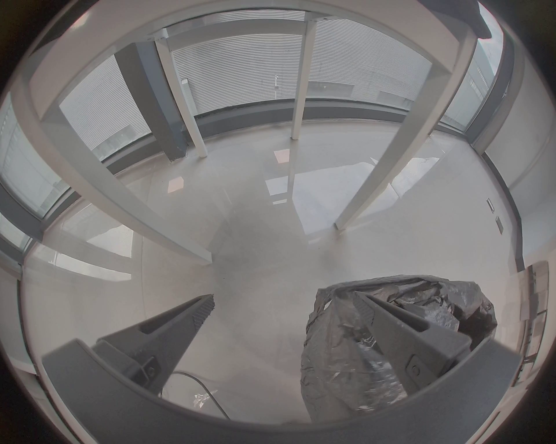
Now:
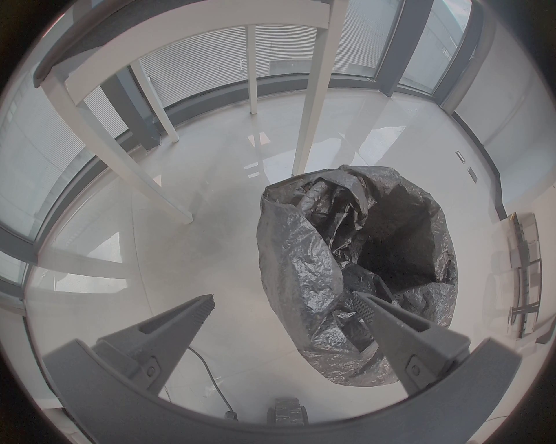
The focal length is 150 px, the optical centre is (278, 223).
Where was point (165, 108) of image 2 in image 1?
[196, 117]
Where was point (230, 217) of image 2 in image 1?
[257, 267]
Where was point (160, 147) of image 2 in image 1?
[186, 159]
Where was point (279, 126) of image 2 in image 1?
[322, 159]
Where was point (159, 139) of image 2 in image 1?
[185, 150]
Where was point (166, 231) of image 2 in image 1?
[178, 265]
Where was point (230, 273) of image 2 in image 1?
[249, 333]
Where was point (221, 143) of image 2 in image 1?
[254, 169]
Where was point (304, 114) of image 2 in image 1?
[376, 167]
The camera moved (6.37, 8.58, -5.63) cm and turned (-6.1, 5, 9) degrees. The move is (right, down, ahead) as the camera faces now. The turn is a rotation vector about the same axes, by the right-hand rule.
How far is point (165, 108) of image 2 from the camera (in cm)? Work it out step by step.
Same point in image 1: (196, 117)
Lens distortion: too large to triangulate
Depth by eye ≈ 45.8 cm
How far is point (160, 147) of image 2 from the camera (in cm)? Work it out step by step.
Same point in image 1: (186, 159)
Lens distortion: too large to triangulate
Depth by eye ≈ 46.5 cm
